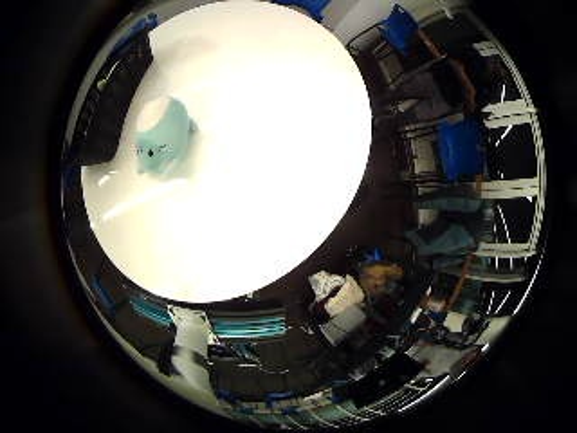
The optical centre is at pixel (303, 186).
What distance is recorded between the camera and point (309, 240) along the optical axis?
0.917ft

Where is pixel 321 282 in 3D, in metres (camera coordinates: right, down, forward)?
(0.116, 0.730, 0.864)

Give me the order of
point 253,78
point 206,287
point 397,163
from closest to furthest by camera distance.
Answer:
point 206,287
point 253,78
point 397,163

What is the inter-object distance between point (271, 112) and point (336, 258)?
1345 mm

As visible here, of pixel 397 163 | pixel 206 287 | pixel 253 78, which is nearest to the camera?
pixel 206 287

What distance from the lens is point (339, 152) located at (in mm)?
317

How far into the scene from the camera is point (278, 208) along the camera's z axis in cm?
25.8

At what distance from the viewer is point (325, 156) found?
11.88 inches

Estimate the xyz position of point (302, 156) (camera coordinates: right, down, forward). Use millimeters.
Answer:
(-9, -60, 280)

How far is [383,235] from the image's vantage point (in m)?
1.48

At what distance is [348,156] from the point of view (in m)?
0.33

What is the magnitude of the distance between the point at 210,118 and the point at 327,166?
0.27 m

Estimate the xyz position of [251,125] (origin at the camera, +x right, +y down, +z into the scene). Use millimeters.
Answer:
(-108, -117, 240)

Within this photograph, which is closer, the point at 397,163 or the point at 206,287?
the point at 206,287

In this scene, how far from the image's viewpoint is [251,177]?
0.786 feet

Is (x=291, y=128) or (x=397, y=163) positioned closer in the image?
(x=291, y=128)

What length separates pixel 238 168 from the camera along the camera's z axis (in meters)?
0.23

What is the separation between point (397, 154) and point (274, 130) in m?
2.00

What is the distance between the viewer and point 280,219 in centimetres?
25.8

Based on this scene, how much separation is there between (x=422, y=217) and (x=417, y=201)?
53.17 inches

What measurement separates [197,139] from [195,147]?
0.01 metres

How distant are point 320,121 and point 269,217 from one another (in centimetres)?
24.1
